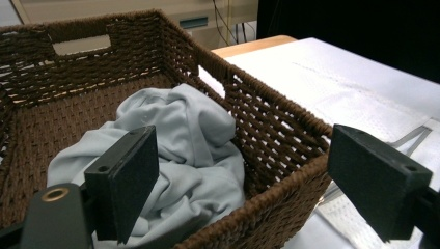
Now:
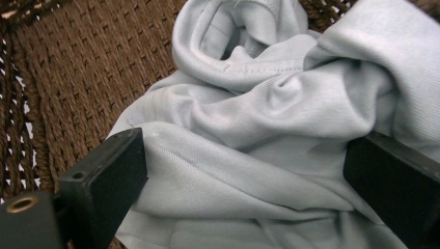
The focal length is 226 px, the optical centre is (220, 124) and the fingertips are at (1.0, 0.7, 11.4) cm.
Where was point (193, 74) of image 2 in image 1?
[125, 121]
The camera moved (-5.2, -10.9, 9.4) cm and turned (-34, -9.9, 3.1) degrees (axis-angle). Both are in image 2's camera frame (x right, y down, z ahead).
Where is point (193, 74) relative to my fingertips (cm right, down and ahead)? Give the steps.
Match in image 1: (125, 121)
Lens distortion: small
Without the rotation = (125, 121) rotated by (34, 9.9, -3.1) degrees = (151, -22)
Shift in y = -22 - 74 = -96 px
Pixels from centre = -22 - 124 = -146 px
Depth = (focal length × move down - pixels from centre × move ahead) / shift = (226 × (-10.9) - (-146) × 9.4) / (-96) = (-2463.4 - (-1372.4)) / (-96) = -1091 / (-96) = 11.4 cm
Right of the camera = (x - centre x) × depth / focal length = (193 - 220) × 11.4 / 226 = -1.4 cm
Down from the camera = (y - centre y) × depth / focal length = (74 - 124) × 11.4 / 226 = -2.5 cm
From the fingertips = (right, down, depth) - fingertips = (-1.4, -2.5, 11.4) - (1.0, 0.7, 11.4) = (-2.4, -3.2, 0.0) cm
Is that point where the fingertips would close? no
